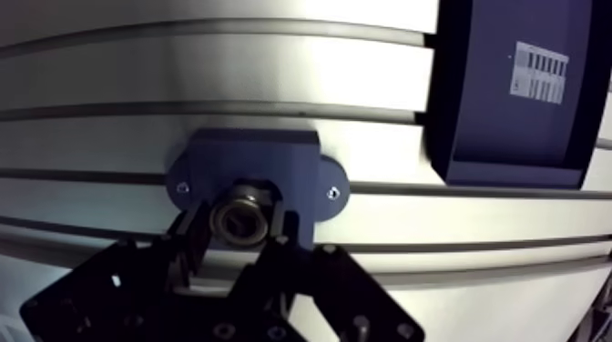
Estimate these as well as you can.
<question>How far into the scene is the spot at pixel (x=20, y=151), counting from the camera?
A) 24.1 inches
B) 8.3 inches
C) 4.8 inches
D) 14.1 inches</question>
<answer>B</answer>
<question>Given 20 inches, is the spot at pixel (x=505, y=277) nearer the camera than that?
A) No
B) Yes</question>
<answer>B</answer>
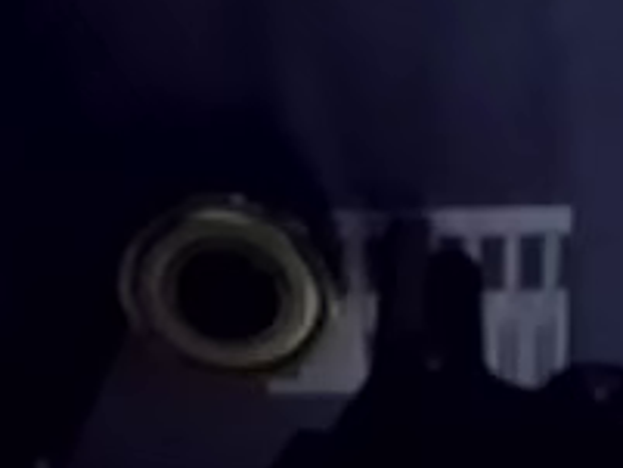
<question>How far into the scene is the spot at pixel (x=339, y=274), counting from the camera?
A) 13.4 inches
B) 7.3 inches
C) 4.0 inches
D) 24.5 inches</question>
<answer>B</answer>
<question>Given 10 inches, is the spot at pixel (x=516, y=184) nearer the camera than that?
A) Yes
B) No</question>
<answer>A</answer>
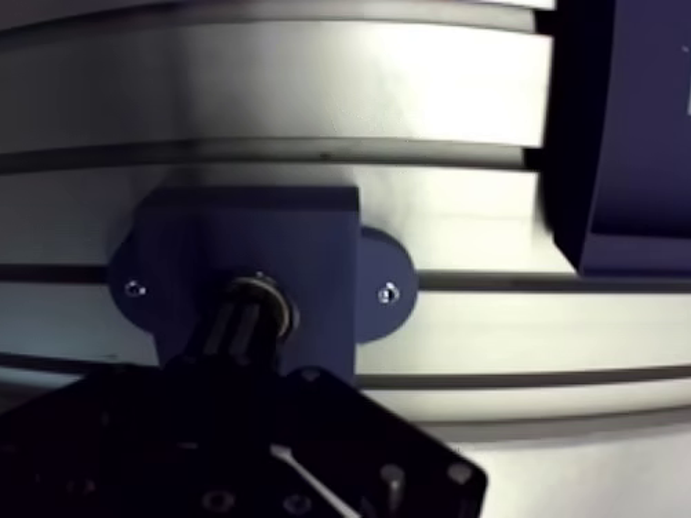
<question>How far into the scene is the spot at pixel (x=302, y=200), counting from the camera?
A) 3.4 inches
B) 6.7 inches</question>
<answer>B</answer>
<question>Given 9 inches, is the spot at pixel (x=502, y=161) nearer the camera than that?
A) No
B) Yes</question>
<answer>B</answer>
